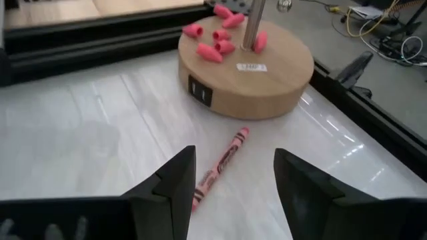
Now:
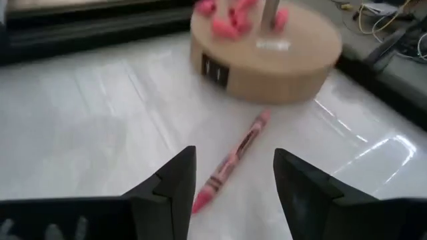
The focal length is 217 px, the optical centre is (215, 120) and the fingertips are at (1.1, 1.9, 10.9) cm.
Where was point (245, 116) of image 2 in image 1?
[227, 131]
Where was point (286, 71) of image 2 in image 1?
[264, 92]
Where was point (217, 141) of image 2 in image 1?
[202, 156]
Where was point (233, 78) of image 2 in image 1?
[216, 99]
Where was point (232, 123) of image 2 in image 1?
[216, 138]
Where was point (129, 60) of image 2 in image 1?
[122, 77]
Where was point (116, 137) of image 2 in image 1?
[110, 142]
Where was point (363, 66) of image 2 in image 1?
[335, 83]
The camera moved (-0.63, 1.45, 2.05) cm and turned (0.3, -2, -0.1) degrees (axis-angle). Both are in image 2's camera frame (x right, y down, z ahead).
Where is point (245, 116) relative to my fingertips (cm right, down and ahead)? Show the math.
Match in image 1: (227, 131)
Lens distortion: small
Without the rotation = (227, 131) rotated by (-0.3, 2, 0.1) degrees = (235, 132)
Disparity in y = 132 - 116 = 16 px
Pixels from centre = 132 - 120 = 12 px
Depth = (focal length · move down - pixels from centre · move ahead) / disparity = (217 · 1.45 - 12 · 2.05) / 16 = (314.65 - 24.6) / 16 = 290.05 / 16 = 18.1 cm
Right of the camera = (x - centre x) · depth / focal length = (245 - 215) · 18.1 / 217 = 2.5 cm
Down from the camera = (y - centre y) · depth / focal length = (116 - 120) · 18.1 / 217 = -0.3 cm
Offset = (right, down, depth) - fingertips = (2.5, -0.3, 18.1) - (1.1, 1.9, 10.9) = (1.4, -2.2, 7.2) cm
Between the fingers? no
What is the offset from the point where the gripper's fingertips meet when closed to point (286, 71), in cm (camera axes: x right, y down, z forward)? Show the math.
Match in image 1: (264, 92)
Lens distortion: small
Without the rotation = (264, 92) rotated by (-0.3, 2, 0.1) degrees = (272, 93)
Disparity in y = 93 - 71 = 22 px
Pixels from centre = 93 - 120 = -27 px
Depth = (focal length · move down - pixels from centre · move ahead) / disparity = (217 · 1.45 - (-27) · 2.05) / 22 = (314.65 - (-55.35)) / 22 = 370 / 22 = 16.8 cm
Right of the camera = (x - centre x) · depth / focal length = (286 - 215) · 16.8 / 217 = 5.5 cm
Down from the camera = (y - centre y) · depth / focal length = (71 - 120) · 16.8 / 217 = -3.8 cm
Offset = (right, down, depth) - fingertips = (5.5, -3.8, 16.8) - (1.1, 1.9, 10.9) = (4.4, -5.7, 5.9) cm
Between the fingers? no
